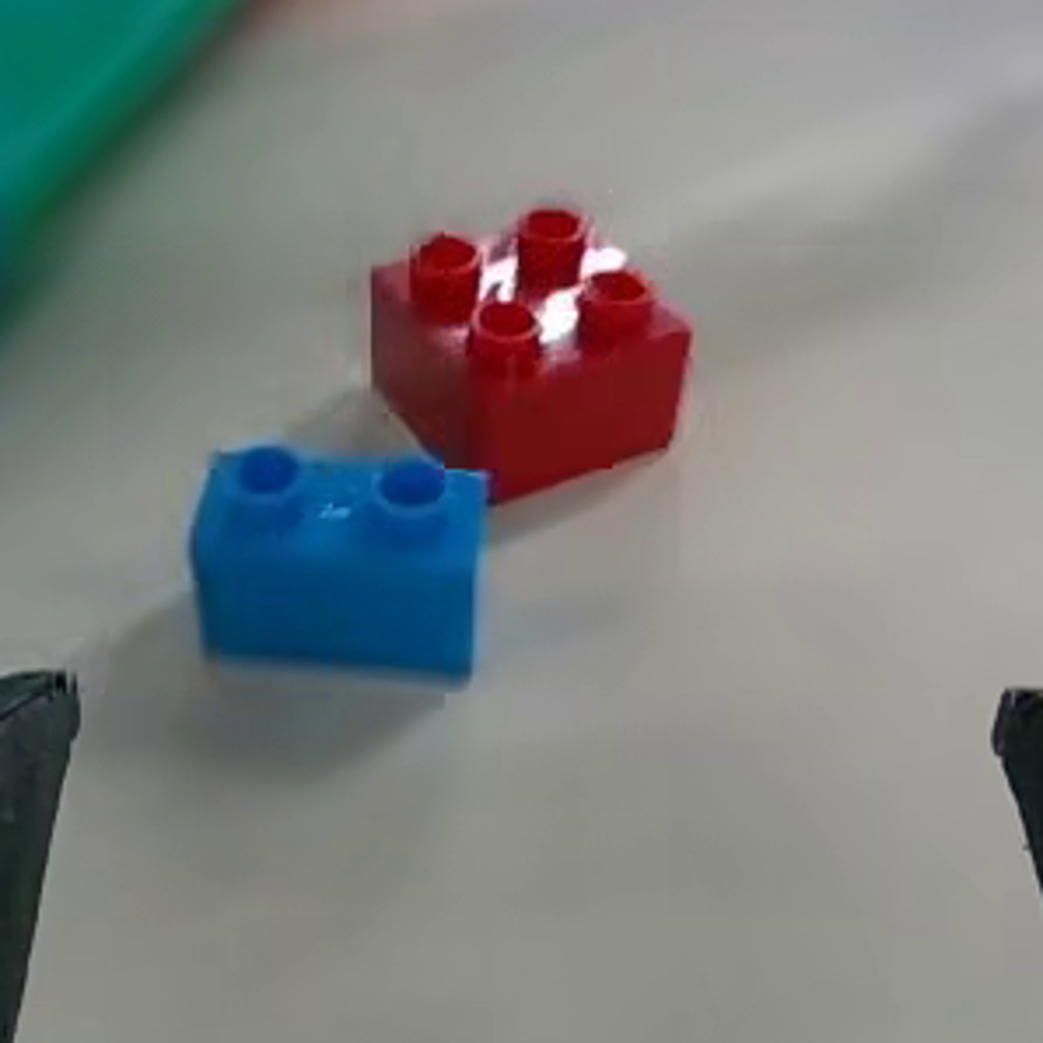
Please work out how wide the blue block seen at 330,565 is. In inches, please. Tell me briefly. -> I'd say 1.3 inches.
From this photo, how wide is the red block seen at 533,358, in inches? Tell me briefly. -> Looks like 1.7 inches.
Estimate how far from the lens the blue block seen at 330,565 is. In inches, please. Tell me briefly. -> I'd say 6.3 inches.
